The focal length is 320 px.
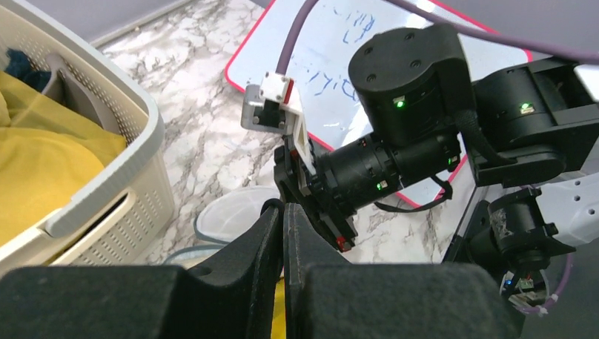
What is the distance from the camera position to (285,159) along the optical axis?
26.7 cm

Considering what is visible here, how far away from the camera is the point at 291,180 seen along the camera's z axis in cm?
25.2

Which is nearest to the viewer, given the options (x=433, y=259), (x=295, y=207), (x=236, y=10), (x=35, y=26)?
(x=295, y=207)

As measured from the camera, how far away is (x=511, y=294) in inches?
18.15

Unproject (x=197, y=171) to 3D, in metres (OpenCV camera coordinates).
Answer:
(-0.157, 0.003, 0.496)

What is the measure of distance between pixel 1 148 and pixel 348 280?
0.41 metres

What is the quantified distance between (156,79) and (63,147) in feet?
0.93

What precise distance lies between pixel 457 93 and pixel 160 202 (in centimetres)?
33.9

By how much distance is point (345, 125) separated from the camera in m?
0.52

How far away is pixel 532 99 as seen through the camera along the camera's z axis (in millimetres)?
216

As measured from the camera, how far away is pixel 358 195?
26.1 cm

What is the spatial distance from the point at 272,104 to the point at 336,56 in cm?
34.9

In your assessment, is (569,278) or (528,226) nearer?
(528,226)

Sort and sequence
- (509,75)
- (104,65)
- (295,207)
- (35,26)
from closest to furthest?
1. (295,207)
2. (509,75)
3. (104,65)
4. (35,26)

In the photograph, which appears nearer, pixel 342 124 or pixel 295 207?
pixel 295 207

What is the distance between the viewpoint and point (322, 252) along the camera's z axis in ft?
0.29

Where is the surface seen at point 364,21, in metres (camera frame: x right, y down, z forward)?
(0.109, -0.247, 0.535)

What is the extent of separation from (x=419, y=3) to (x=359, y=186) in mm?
416

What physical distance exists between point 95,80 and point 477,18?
23.93 inches

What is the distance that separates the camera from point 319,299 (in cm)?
3.2

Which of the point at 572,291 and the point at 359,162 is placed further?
the point at 572,291

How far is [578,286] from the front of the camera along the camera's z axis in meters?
0.48

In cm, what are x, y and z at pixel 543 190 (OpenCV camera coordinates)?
(28.2, 2.4, 36.7)
